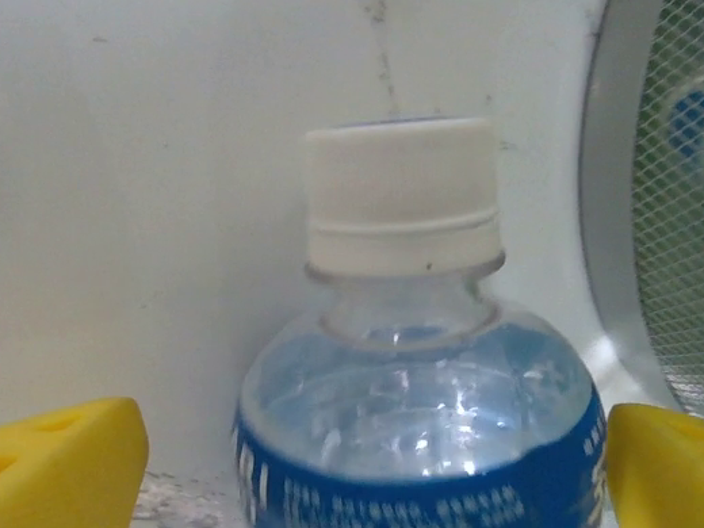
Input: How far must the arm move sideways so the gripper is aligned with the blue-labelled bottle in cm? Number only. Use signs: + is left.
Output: -0.6
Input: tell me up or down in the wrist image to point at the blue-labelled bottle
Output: up
